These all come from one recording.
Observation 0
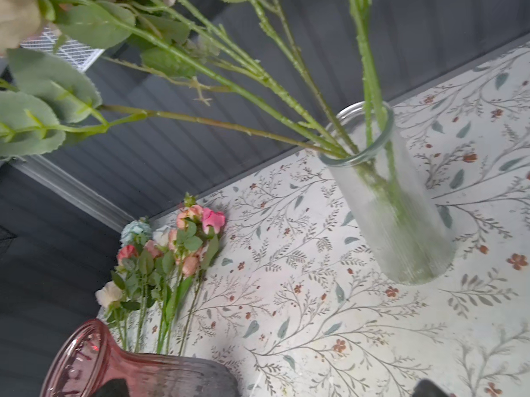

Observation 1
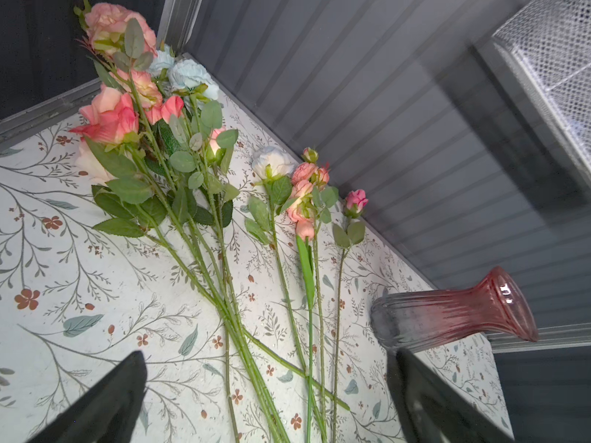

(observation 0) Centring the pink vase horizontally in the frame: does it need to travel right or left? right
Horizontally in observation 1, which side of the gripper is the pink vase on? right
